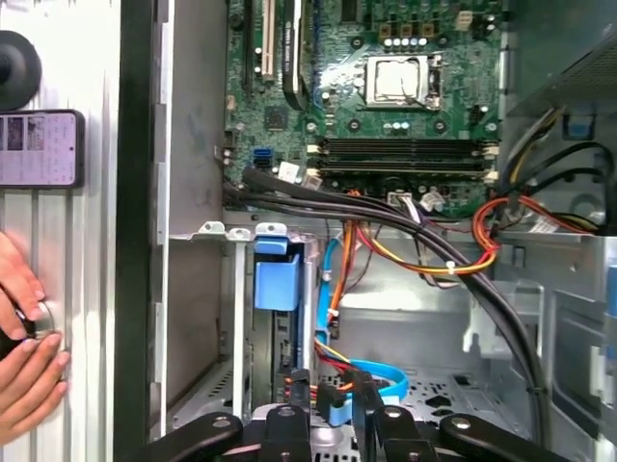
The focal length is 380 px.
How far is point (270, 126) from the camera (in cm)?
35.6
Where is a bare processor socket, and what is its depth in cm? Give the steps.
Pixel: (400, 79)
Endpoints: (366, 81), (440, 82)
Span in the image = √((440 − 366)² + (82 − 81)²) = 74 px
Physical span ≈ 6.5 cm
Depth = focal length × physical span ÷ span in the image = 380 × 6.5 ÷ 74 = 33.4 cm
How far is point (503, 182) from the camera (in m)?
0.326
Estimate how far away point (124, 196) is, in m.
0.205
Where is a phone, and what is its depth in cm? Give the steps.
Pixel: (39, 148)
Endpoints: (42, 111), (42, 187)
Span in the image = 187 − 111 = 76 px
Physical span ≈ 7.8 cm
Depth = focal length × physical span ÷ span in the image = 380 × 7.8 ÷ 76 = 39.0 cm
